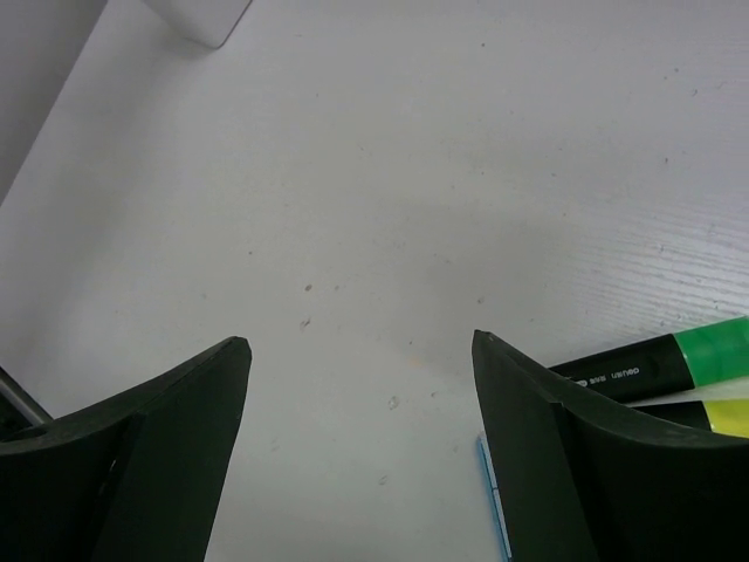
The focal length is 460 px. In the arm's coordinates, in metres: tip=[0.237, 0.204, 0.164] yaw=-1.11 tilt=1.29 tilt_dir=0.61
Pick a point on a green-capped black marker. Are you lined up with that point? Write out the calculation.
Green-capped black marker: at (706, 356)
Spot straight below the gripper: (477, 399)
Gap right in the picture ≈ 0.113 m
Gap up in the picture ≈ 0.010 m
Picture right, in the arm's axes = (cos(yaw), sin(yaw)) = (cos(-1.11), sin(-1.11)) = (0.445, -0.896)
Picture up, in the arm's axes = (-sin(yaw), cos(yaw)) = (0.896, 0.445)
Move = gap right × picture right + gap up × picture up = 0.113 × (0.445, -0.896) + 0.010 × (0.896, 0.445) = (0.059, -0.097) m
New position = tip + move = (0.237, 0.204) + (0.059, -0.097) = (0.296, 0.107) m
Distance to move = √(0.059² + (-0.097)²) = 0.114 m
Lined up (within 0.02 m)? 0.114 ≥ 0.02, so no
